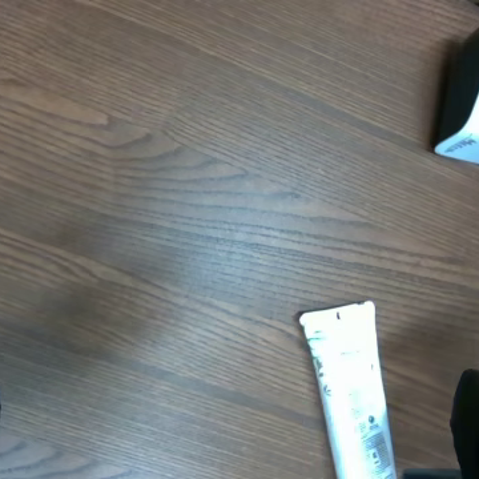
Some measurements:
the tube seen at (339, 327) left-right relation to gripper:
right
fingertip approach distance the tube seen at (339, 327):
26 cm
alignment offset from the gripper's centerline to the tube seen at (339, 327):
right: 11 cm; down: 18 cm
